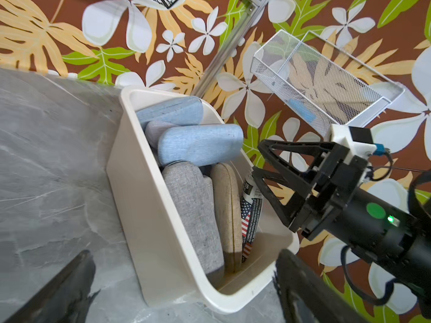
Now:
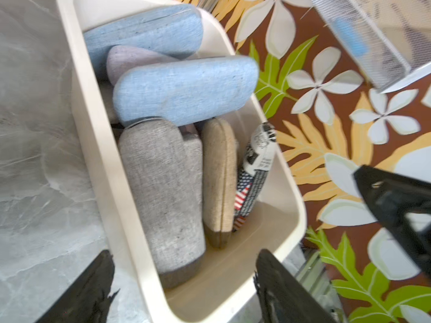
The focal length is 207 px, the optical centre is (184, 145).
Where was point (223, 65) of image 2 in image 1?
[222, 127]
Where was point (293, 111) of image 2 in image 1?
hidden
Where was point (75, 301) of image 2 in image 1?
on the gripper
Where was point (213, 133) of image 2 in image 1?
[219, 171]
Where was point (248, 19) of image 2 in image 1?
[229, 103]
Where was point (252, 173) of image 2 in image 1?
[250, 201]
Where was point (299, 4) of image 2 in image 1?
[263, 92]
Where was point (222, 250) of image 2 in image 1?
[235, 273]
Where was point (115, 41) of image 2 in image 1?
[149, 118]
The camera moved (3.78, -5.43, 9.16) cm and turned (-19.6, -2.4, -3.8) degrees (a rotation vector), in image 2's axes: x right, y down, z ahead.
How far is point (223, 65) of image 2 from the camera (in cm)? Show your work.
Same point in image 1: (222, 127)
Lens distortion: small, but non-square pixels can throw off triangulation
Depth ~ 20.2 cm
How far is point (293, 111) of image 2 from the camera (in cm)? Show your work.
Same point in image 1: hidden, so can't triangulate
Depth ~ 52.0 cm
